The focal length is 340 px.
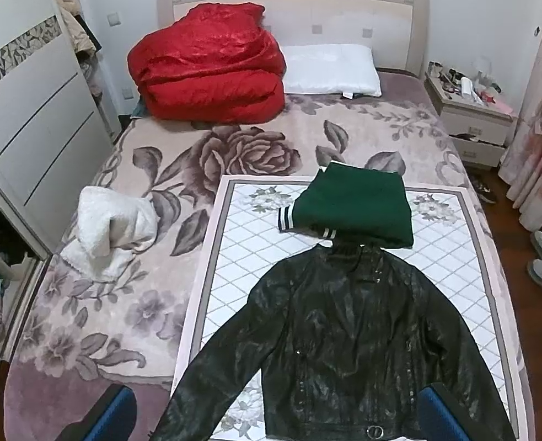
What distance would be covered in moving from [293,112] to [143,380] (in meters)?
1.233

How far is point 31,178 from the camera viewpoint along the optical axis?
1451 millimetres

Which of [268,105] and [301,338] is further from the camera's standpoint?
[268,105]

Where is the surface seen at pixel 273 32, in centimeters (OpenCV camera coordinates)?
(1.2, -112.1, 177.4)

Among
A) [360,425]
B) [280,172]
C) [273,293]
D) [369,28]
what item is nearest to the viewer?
[360,425]

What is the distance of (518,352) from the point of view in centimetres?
70.5

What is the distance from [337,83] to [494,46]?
3.811 feet

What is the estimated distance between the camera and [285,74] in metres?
1.612

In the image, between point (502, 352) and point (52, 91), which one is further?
point (52, 91)

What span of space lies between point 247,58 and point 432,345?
1.303 meters

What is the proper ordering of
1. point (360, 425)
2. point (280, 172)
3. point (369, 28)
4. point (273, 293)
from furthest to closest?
point (369, 28), point (280, 172), point (273, 293), point (360, 425)

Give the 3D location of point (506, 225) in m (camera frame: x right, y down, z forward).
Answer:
(1.380, -0.038, 1.643)

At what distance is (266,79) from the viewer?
1399 mm

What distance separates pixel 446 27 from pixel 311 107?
1.081 metres

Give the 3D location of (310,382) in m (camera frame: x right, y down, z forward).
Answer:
(0.092, 0.368, 0.709)

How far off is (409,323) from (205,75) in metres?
1.214

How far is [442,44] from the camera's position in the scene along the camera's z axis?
1.675m

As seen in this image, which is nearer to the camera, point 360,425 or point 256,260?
point 360,425

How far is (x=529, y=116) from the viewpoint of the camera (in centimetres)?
148.4

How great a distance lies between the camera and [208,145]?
1.339m

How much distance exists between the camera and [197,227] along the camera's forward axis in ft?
3.446

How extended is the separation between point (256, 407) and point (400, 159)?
104.8 cm

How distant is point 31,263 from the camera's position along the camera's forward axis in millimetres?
1576
